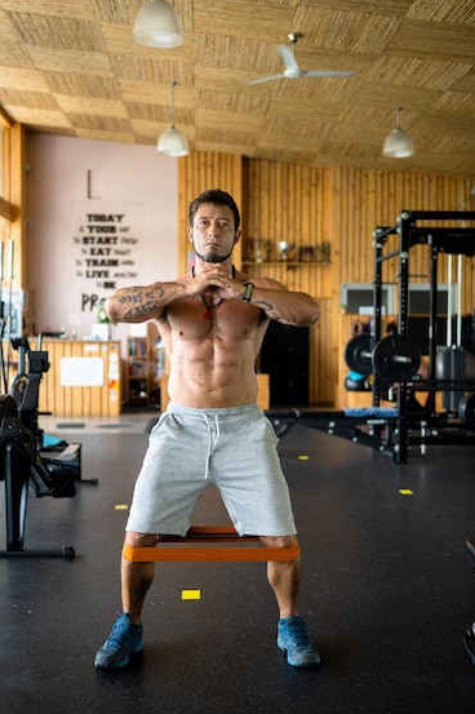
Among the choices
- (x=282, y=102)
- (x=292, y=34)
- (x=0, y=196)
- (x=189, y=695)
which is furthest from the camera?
(x=0, y=196)

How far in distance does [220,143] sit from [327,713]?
9.28m

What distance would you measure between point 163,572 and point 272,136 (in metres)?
7.70

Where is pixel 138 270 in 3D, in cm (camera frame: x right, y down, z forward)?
(-155, -135, 1080)

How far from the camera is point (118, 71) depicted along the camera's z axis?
304 inches

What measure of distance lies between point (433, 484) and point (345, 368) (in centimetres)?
533

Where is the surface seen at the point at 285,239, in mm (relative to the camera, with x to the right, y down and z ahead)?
(763, -1854, 10955)

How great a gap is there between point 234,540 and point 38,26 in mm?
6261

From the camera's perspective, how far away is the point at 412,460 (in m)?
5.70

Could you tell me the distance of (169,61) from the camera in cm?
722

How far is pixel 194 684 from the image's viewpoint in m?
1.88

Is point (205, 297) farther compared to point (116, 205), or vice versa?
point (116, 205)

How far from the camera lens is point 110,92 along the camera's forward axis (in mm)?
8452

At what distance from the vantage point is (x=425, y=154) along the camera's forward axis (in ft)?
31.6

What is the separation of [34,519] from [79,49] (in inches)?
212

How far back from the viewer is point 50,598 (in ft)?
8.31

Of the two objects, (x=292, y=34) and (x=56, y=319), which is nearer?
(x=292, y=34)

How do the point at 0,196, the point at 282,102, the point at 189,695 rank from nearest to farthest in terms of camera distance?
the point at 189,695
the point at 282,102
the point at 0,196

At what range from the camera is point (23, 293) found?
10098 millimetres

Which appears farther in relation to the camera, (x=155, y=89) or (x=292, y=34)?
(x=155, y=89)

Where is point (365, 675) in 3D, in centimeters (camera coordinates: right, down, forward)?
(36, 90, 195)

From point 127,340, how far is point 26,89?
12.4ft

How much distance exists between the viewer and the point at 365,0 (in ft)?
17.8
